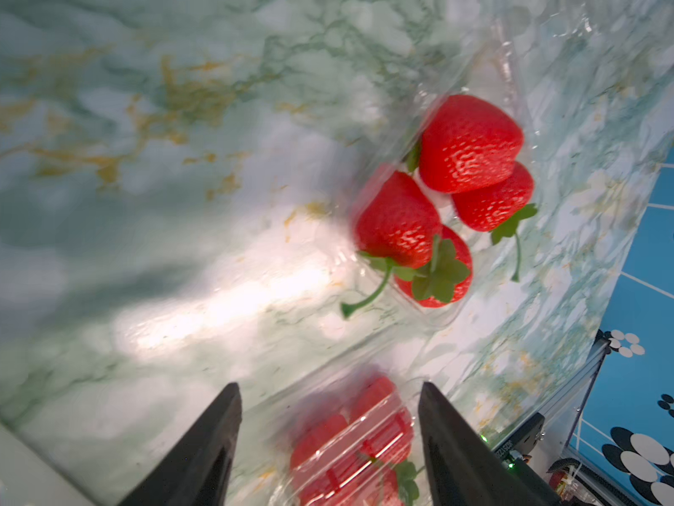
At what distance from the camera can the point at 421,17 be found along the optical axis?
4.70 inches

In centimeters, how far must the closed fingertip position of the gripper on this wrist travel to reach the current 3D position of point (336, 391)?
9.2

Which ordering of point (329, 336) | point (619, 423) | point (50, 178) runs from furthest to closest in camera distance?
1. point (619, 423)
2. point (329, 336)
3. point (50, 178)

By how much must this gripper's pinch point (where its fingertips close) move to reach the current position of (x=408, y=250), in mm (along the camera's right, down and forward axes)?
(34, -47, 23)

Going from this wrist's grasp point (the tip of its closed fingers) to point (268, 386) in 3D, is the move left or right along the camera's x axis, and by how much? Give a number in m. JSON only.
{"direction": "left", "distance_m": 0.032}

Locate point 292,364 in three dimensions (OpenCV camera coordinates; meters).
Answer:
(-0.024, 0.056, 0.154)

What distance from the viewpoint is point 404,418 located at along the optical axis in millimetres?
179

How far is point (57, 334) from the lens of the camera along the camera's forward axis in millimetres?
91

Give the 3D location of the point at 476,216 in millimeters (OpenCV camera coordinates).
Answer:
(73, -18, 151)

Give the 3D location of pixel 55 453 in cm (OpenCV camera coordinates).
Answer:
(-10.5, 6.9, 10.4)

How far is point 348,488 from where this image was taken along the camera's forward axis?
6.13 inches

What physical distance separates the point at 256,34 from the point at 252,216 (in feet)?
0.193

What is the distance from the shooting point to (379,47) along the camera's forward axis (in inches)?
4.51

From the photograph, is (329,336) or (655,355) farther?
(655,355)

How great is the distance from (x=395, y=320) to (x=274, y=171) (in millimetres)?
123

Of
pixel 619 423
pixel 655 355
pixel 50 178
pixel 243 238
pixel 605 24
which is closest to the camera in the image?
pixel 50 178

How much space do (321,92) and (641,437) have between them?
0.810 m

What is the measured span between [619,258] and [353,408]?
0.455 m

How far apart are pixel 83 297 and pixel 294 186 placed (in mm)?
82

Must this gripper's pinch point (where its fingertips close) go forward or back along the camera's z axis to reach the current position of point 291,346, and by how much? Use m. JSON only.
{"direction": "forward", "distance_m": 0.050}

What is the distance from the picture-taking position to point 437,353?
0.762 ft

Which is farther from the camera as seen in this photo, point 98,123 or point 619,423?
point 619,423

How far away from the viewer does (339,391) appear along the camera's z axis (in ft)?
0.605

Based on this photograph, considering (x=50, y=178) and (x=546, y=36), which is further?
(x=546, y=36)

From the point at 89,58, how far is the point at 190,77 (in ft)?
0.082

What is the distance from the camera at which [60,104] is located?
72mm

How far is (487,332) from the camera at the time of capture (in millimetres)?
268
